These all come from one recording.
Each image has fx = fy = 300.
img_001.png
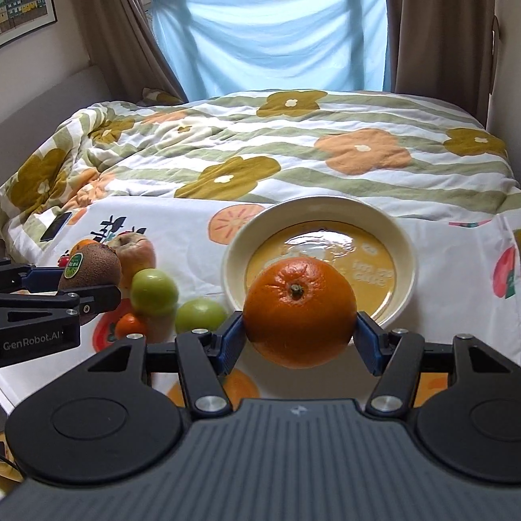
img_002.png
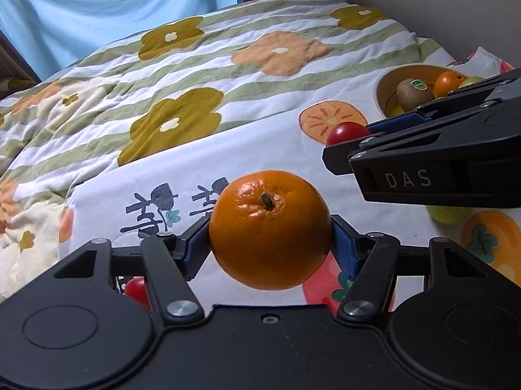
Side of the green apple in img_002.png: right.
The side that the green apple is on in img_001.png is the left.
